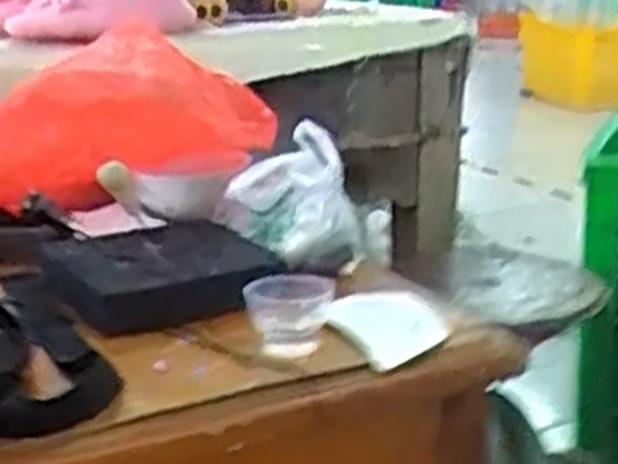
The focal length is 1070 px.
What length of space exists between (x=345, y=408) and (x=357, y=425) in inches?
0.65

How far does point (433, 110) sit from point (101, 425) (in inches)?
37.40

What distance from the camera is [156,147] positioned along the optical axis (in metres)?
0.932

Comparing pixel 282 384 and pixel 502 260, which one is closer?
pixel 282 384

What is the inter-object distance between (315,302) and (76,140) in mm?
346

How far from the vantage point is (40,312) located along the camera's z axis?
817mm

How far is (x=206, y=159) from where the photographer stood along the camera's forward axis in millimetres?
934

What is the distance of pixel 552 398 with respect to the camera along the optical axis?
5.204 feet

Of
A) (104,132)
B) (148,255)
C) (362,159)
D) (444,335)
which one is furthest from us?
(362,159)

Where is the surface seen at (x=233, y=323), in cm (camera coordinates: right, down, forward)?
(-5.1, 6.2, 72.4)

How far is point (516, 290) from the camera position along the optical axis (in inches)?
48.16

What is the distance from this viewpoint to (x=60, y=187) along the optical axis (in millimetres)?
955

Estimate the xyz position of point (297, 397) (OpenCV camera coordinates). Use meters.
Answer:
(-0.007, 0.101, 0.656)

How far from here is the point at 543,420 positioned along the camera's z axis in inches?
63.35

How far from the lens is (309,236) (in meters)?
0.831

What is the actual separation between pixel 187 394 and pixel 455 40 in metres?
0.854

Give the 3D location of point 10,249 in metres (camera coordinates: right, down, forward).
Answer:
(-0.243, 0.014, 0.880)

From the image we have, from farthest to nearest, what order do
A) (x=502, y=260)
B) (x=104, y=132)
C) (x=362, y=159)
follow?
1. (x=362, y=159)
2. (x=502, y=260)
3. (x=104, y=132)

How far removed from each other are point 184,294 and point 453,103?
30.35 inches

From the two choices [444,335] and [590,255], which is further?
[590,255]

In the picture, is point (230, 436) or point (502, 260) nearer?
point (230, 436)

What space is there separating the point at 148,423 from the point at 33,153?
40.3 cm

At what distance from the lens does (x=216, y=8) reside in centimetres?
136.9
